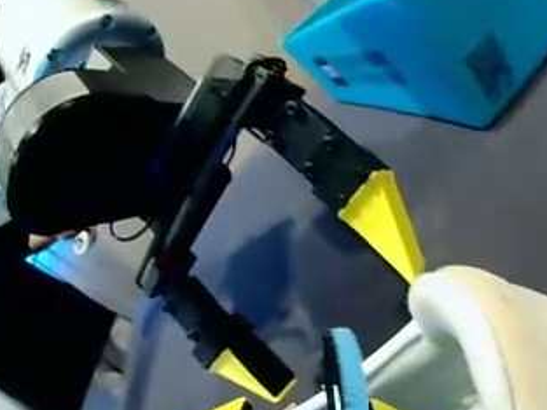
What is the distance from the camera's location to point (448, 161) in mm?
286

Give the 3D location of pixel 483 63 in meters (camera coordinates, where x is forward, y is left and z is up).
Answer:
(0.248, -0.163, 0.122)

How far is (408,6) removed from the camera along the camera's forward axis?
22.5cm

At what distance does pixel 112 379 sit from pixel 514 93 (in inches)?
36.14

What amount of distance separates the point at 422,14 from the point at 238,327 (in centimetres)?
24.3

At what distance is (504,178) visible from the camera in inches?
8.81

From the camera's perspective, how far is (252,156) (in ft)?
2.73

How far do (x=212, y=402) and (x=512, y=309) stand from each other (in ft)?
1.13

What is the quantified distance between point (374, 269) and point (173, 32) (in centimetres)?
145.9

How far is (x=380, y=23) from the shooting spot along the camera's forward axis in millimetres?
266

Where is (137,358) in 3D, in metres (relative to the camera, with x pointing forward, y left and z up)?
(0.640, 0.274, -0.288)

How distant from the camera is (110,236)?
1.87m

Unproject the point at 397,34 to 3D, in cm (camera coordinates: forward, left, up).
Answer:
(26.0, -9.3, 14.0)

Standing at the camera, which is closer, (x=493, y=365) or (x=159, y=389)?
(x=493, y=365)

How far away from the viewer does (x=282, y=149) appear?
14.0 cm

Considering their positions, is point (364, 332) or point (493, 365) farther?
point (364, 332)

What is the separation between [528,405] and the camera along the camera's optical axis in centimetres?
5.0

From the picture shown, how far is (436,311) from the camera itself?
0.07 metres

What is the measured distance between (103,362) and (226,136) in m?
0.84

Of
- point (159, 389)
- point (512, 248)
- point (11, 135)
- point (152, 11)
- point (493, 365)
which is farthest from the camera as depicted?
point (152, 11)

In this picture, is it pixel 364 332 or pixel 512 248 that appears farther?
pixel 364 332

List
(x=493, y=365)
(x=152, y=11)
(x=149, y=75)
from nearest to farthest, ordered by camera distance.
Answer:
(x=493, y=365), (x=149, y=75), (x=152, y=11)

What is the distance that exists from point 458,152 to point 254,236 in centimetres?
31.3
